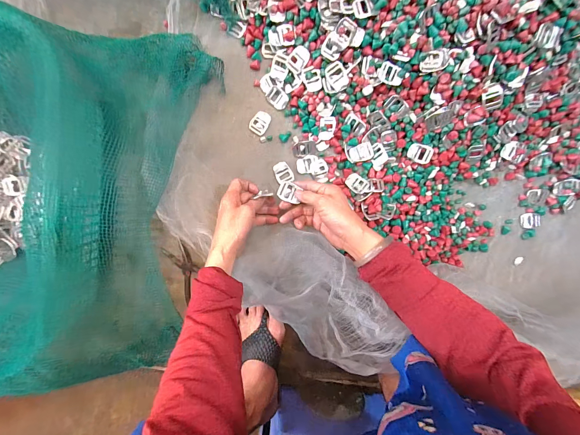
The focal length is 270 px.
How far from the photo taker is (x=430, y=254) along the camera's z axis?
486mm

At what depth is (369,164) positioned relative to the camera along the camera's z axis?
1.580 feet

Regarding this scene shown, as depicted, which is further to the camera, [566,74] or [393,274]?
[566,74]

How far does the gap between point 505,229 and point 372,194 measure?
0.855 ft

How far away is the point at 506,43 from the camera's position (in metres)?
0.395

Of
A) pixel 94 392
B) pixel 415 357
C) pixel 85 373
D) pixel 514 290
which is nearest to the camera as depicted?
pixel 415 357

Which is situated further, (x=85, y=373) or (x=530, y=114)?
(x=530, y=114)

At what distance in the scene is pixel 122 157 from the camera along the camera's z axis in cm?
46.6

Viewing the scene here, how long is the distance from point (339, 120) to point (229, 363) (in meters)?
0.404

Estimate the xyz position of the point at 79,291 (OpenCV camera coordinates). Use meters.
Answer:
(-0.338, 0.118, 0.438)

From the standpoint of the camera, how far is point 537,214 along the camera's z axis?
504mm

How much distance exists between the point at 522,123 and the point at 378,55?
270mm

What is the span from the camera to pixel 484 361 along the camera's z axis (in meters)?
0.276

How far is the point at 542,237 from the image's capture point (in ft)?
1.656

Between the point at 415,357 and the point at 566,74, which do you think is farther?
the point at 566,74

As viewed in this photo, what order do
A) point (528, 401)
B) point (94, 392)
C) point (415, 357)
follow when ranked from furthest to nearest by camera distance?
point (94, 392) → point (415, 357) → point (528, 401)

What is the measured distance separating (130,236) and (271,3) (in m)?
0.454

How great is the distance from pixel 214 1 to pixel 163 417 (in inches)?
22.67

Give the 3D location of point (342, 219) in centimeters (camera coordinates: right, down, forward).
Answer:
(6.9, 0.2, 36.0)

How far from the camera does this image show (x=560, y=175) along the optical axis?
0.498m

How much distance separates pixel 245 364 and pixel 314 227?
243mm

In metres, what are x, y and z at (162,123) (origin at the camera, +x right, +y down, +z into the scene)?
(-0.209, -0.153, 0.446)

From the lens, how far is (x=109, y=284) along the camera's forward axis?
466mm
